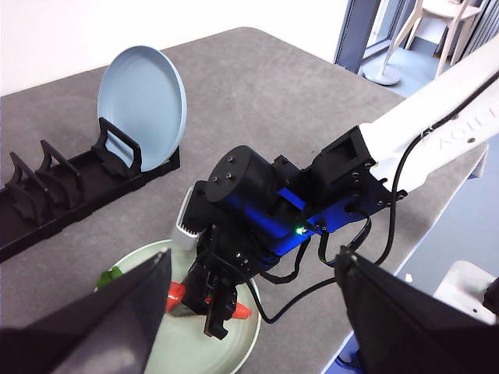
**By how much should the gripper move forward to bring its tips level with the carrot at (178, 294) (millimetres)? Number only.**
219

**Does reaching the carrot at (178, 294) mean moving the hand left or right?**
left

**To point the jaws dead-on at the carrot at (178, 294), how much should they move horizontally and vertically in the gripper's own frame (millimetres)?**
left: 87 and down: 183

